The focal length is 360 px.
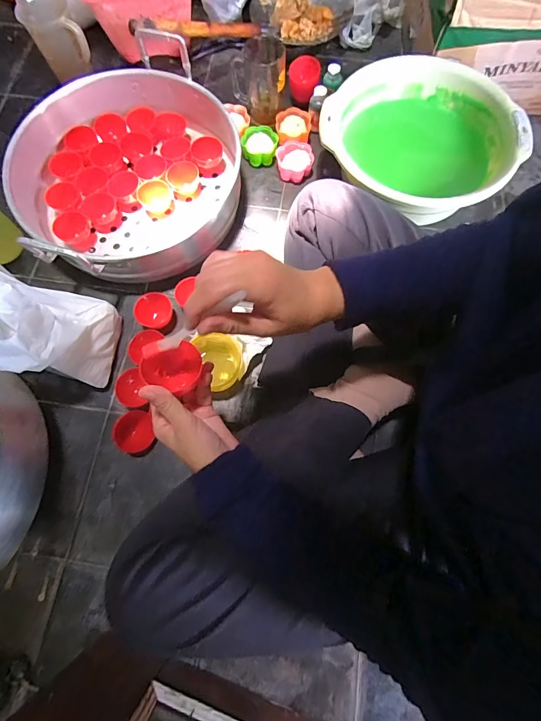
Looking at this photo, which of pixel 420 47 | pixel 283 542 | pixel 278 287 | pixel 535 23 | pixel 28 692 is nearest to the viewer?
pixel 278 287

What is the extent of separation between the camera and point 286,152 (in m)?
0.653

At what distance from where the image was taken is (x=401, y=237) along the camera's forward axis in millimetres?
462

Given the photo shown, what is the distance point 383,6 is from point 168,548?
1.021 metres

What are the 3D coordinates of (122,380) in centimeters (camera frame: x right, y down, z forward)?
(-21.2, 2.6, 52.7)

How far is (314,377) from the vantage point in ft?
1.798

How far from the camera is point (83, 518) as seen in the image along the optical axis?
51.3 cm

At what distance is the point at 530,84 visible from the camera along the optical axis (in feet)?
2.038

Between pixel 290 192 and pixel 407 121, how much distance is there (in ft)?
0.836

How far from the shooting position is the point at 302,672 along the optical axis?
0.458 meters

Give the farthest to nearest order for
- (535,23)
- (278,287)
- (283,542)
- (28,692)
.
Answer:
1. (535,23)
2. (28,692)
3. (283,542)
4. (278,287)

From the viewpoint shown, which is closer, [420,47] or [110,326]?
[110,326]

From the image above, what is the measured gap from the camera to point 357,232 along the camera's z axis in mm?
469

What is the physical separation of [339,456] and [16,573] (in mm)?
448

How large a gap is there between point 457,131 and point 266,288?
2.144 feet

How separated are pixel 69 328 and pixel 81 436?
164mm

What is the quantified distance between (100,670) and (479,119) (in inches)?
37.80

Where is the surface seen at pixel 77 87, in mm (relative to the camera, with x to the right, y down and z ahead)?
(-331, -471, 618)

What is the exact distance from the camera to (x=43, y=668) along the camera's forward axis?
0.440 m

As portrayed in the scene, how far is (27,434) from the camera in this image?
1.502 feet

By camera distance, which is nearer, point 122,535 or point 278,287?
point 278,287

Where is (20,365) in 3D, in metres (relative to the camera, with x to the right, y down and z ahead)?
(-0.296, 0.004, 0.439)

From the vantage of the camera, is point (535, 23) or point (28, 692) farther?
point (535, 23)
